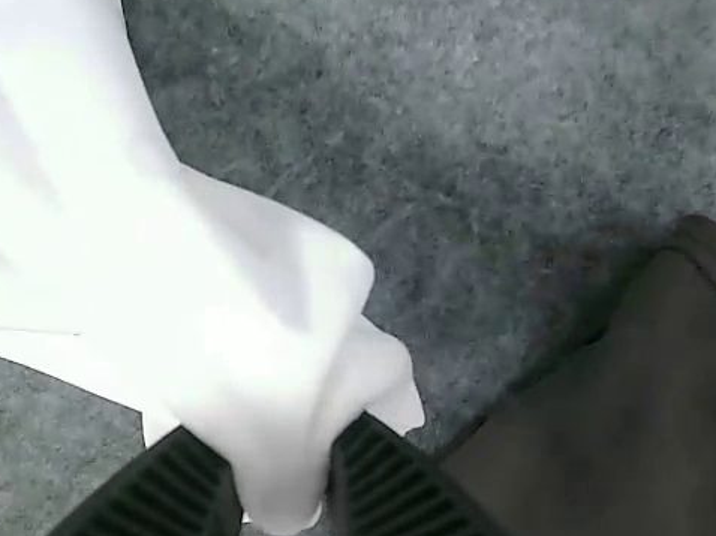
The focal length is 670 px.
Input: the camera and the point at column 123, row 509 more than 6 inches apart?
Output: No
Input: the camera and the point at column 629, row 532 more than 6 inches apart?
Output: Yes
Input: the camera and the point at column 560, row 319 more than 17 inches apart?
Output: No
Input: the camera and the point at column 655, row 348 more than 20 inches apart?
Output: No
